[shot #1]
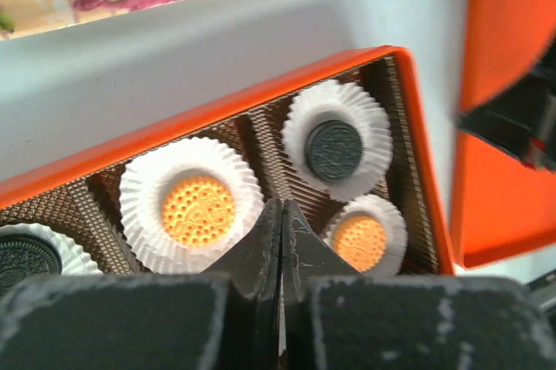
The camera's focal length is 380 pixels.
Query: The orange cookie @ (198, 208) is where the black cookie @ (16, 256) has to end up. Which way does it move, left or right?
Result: Right.
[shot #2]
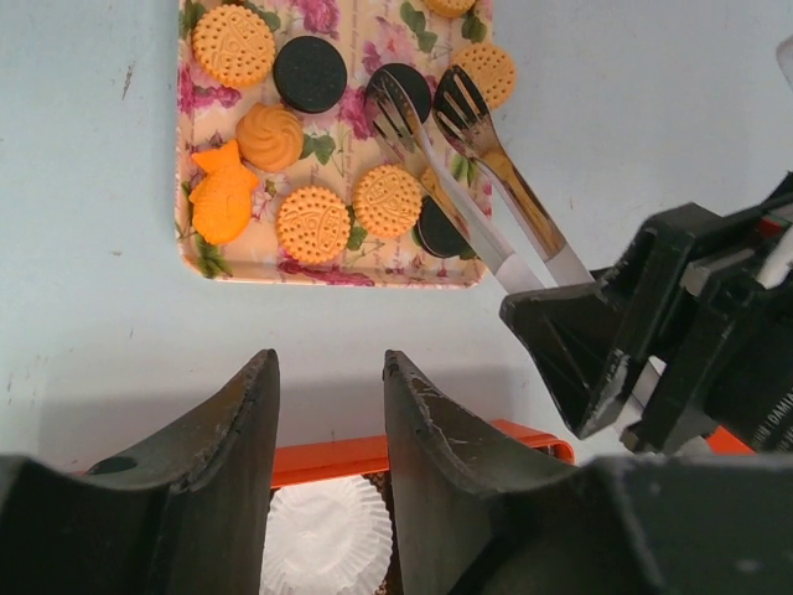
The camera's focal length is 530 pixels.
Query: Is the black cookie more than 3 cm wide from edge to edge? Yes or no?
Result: Yes.
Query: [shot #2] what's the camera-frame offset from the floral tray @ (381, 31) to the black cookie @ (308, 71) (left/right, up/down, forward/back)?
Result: Left 4.8 cm, down 4.1 cm, back 3.3 cm.
